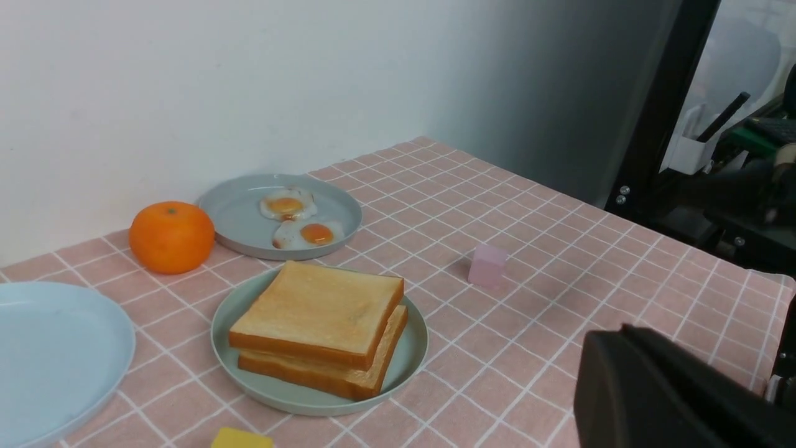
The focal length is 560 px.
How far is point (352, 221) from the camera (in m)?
0.704
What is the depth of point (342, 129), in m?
0.822
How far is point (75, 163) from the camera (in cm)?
55.5
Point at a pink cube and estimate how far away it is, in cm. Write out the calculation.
Pixel: (490, 257)
Edges: (482, 285), (493, 247)
Size in the image = sqrt((493 - 482)^2 + (285 - 247)^2) = 40 px
Real size ≈ 4.7 cm
Depth = focal length * real size / size in the image = 560 * 4.7 / 40 = 65.8 cm
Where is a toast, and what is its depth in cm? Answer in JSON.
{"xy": [316, 318], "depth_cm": 49.8}
